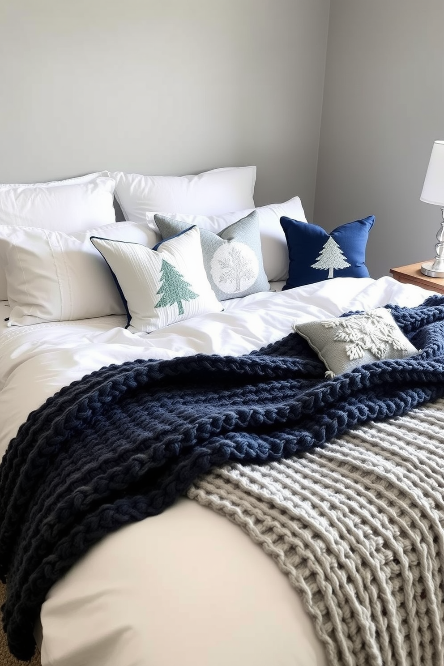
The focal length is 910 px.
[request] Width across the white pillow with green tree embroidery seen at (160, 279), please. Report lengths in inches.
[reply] Approximately 17.8 inches.
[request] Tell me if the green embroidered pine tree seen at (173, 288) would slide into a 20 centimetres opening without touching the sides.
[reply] yes
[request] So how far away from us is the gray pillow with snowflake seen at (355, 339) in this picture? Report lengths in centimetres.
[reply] The gray pillow with snowflake seen at (355, 339) sits about 300.8 centimetres away.
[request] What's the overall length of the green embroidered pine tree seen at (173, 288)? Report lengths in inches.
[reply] Around 8.7 inches, longest side.
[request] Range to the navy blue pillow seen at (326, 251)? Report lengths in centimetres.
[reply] Somewhere near 396.5 centimetres.
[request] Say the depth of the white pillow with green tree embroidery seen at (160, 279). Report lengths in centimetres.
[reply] Roughly 347.5 centimetres.
